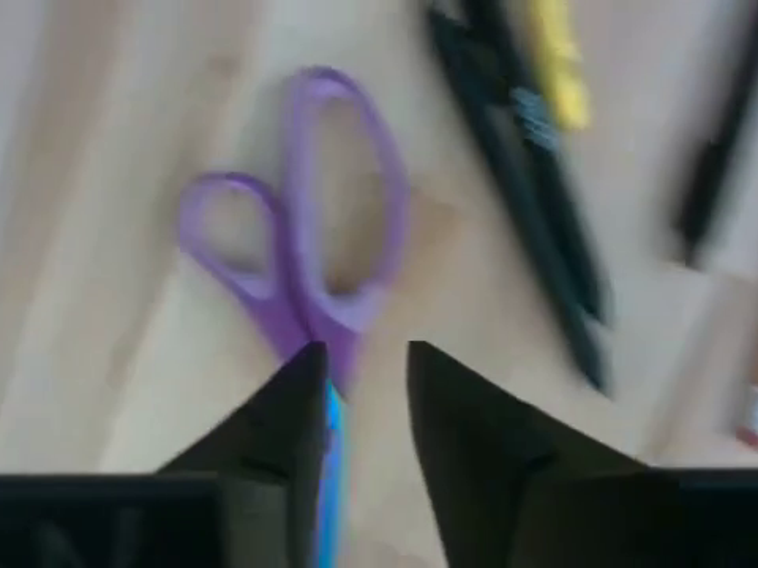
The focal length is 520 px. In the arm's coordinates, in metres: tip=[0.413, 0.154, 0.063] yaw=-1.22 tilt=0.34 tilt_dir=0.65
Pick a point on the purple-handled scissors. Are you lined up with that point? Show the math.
Purple-handled scissors: pixel (302, 316)
Where the gripper would land: (382, 330)
Error right in the picture ≈ -0.027 m
Error up in the picture ≈ 0.006 m
Picture right, in the arm's axes = (cos(yaw), sin(yaw)) = (cos(-1.22), sin(-1.22)) = (0.344, -0.939)
Picture up, in the arm's axes = (-sin(yaw), cos(yaw)) = (0.939, 0.344)
Move = error right · picture right + error up · picture up = -0.027 · (0.344, -0.939) + 0.006 · (0.939, 0.344) = (-0.004, 0.027) m
New position = tip + move = (0.413, 0.154) + (-0.004, 0.027) = (0.409, 0.181) m
Distance to move = √((-0.004)² + 0.027²) = 0.027 m
Lined up (within 0.02 m)? 0.027 ≥ 0.02, so no
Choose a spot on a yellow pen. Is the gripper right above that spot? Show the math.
Yellow pen: pixel (558, 54)
Where the gripper would land: (382, 330)
Error right in the picture ≈ 0.055 m
Error up in the picture ≈ 0.090 m
Picture right, in the arm's axes = (cos(yaw), sin(yaw)) = (cos(-1.22), sin(-1.22)) = (0.344, -0.939)
Picture up, in the arm's axes = (-sin(yaw), cos(yaw)) = (0.939, 0.344)
Move = error right · picture right + error up · picture up = 0.055 · (0.344, -0.939) + 0.090 · (0.939, 0.344) = (0.103, -0.021) m
New position = tip + move = (0.413, 0.154) + (0.103, -0.021) = (0.516, 0.133) m
Distance to move = √(0.103² + (-0.021)²) = 0.105 m
Lined up (within 0.02 m)? 0.105 ≥ 0.02, so no
